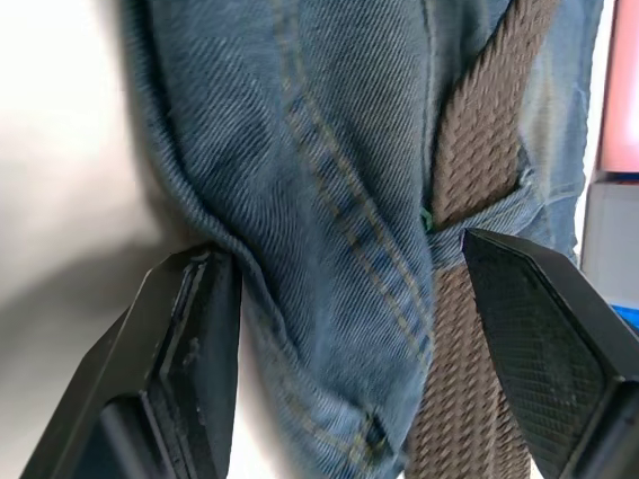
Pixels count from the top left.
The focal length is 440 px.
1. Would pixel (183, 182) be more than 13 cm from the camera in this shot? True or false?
False
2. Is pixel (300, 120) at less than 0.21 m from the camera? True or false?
True
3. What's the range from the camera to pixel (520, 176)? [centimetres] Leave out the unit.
14.6
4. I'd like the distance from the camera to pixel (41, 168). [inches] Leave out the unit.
2.8
